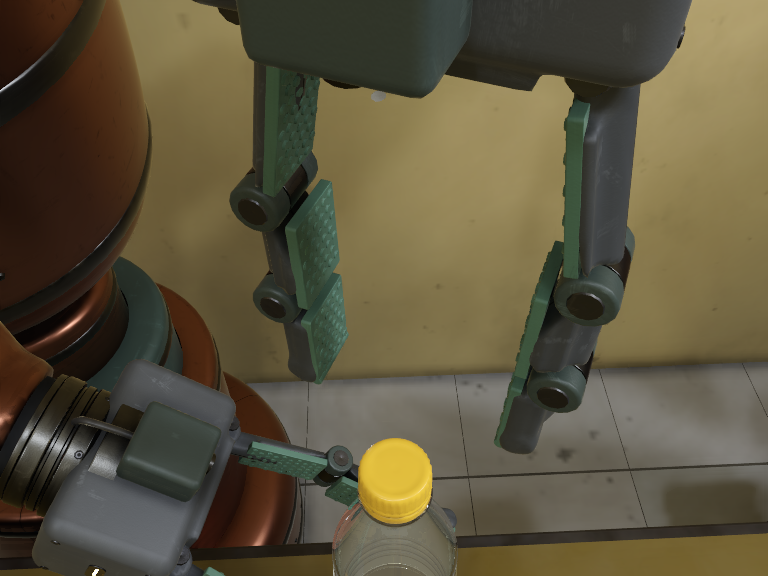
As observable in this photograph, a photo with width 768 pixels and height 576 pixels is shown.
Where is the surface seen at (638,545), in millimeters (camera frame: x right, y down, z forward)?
(177, 179, 492)

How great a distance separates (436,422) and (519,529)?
0.835 feet

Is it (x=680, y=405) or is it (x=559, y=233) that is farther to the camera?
(x=680, y=405)

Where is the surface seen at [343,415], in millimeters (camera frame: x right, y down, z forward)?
(-80, 251, 1397)

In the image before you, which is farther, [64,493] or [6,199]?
[6,199]

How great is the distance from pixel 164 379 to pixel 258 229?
0.589 ft

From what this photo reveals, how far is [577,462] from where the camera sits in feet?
4.341

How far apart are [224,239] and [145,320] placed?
1.112 feet

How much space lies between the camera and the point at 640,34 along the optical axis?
0.106 m

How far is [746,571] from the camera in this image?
0.479m

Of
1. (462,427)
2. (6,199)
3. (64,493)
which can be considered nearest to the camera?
(64,493)

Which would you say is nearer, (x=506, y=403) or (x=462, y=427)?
(x=506, y=403)

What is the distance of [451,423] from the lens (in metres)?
1.382

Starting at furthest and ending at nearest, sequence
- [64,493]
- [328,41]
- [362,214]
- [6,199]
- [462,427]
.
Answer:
[462,427], [362,214], [6,199], [64,493], [328,41]

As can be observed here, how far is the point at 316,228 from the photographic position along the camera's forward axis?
0.208m

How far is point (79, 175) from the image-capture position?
1.718 feet

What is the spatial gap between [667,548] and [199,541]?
68.4cm

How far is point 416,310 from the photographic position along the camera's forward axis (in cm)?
130.4

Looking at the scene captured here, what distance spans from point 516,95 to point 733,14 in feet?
0.936

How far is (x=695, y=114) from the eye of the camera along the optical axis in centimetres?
101.3

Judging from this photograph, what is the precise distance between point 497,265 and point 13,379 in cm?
98.0

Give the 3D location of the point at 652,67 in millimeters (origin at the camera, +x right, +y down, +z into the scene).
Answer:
(42, -34, 111)

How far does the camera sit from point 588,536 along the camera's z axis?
1.630ft
